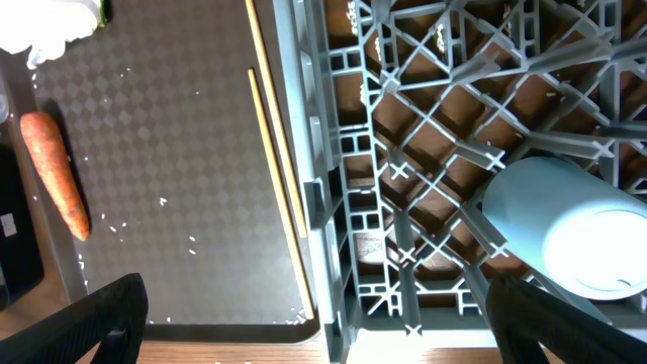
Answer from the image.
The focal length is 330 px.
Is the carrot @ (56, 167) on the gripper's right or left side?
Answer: The answer is left.
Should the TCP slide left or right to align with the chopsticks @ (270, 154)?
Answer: It's left for the chopsticks @ (270, 154).
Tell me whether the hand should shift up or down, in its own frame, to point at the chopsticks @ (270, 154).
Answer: Go down.
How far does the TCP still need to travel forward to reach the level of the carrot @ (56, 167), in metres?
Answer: Approximately 0.225 m.
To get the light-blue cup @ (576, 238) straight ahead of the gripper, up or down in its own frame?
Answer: Move down.
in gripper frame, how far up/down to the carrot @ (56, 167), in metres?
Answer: It's 0.051 m down.
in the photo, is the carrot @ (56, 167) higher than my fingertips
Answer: Yes.
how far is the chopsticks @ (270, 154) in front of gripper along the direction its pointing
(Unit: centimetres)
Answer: 20.7 cm along the approach axis.
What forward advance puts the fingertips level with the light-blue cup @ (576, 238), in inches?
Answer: Approx. 2.7 in.
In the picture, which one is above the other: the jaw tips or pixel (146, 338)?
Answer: The jaw tips appear above pixel (146, 338) in the picture.
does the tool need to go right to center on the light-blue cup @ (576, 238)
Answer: Yes
